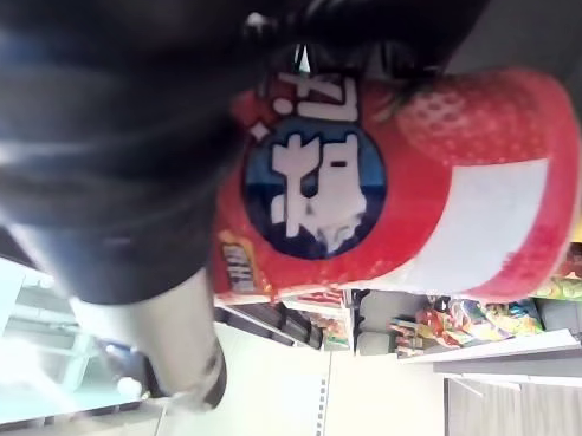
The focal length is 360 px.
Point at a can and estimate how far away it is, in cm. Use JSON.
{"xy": [440, 187], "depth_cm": 7.9}
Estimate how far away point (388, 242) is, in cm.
8.1
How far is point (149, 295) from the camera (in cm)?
7.1
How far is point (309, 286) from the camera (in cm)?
8.9
